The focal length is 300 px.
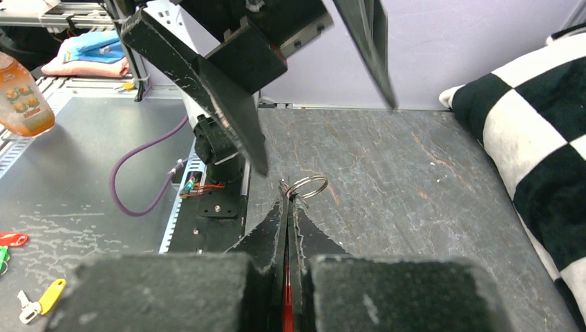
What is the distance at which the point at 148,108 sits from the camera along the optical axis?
0.720 m

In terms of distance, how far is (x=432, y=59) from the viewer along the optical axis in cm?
74.3

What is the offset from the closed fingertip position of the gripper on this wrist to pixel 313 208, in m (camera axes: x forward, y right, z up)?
(0.392, 0.041, -0.058)

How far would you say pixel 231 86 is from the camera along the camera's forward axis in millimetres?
217

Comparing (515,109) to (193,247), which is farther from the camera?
(515,109)

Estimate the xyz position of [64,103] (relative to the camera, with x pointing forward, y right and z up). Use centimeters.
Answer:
(72.1, -55.3, 15.5)

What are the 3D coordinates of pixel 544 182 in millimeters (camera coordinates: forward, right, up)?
(464, 397, -25)

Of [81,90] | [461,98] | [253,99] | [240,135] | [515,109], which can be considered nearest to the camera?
[240,135]

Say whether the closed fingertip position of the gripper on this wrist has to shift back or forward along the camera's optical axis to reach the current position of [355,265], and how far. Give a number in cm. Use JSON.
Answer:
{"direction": "back", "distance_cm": 11.7}

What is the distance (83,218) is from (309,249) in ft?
1.840

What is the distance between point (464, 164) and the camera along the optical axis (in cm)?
63.0

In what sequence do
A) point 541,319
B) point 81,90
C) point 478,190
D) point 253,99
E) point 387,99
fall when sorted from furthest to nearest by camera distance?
point 81,90 > point 478,190 > point 541,319 > point 253,99 > point 387,99

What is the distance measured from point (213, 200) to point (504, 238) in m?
0.512

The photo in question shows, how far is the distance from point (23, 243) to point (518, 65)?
933 millimetres

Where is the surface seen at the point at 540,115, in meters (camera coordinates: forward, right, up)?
(0.488, 0.410, 0.085)

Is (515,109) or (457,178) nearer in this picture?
(515,109)

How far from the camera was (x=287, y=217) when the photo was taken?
0.111 meters

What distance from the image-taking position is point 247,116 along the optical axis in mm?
217

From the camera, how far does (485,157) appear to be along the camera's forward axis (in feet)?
2.131

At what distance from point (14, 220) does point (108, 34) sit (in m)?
0.600

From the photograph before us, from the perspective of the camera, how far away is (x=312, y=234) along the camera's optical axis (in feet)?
0.302

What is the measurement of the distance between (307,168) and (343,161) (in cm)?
8.0

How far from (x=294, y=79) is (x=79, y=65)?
1.901 ft

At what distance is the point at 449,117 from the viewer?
0.744 meters

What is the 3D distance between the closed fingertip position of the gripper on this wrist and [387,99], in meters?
0.078

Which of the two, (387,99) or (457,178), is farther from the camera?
(457,178)

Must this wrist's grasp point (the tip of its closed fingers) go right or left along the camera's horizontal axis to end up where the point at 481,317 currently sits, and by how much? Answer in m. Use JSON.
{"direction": "right", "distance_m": 0.020}
